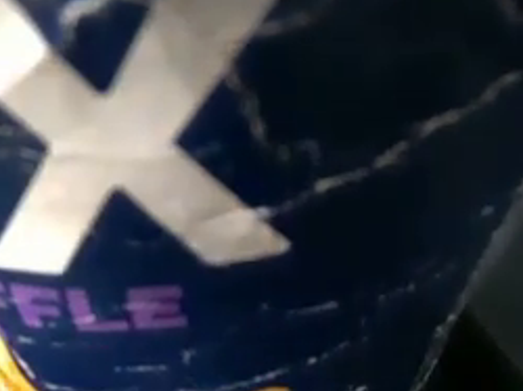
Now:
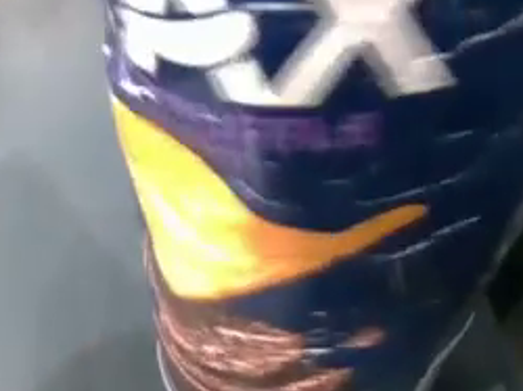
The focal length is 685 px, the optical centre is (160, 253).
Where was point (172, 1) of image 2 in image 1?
moved
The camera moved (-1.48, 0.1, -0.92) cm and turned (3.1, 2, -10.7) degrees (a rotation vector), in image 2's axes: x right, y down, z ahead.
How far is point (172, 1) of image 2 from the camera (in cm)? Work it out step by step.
Same point in image 1: it moved, so can't triangulate
Depth by eye ≈ 6.5 cm
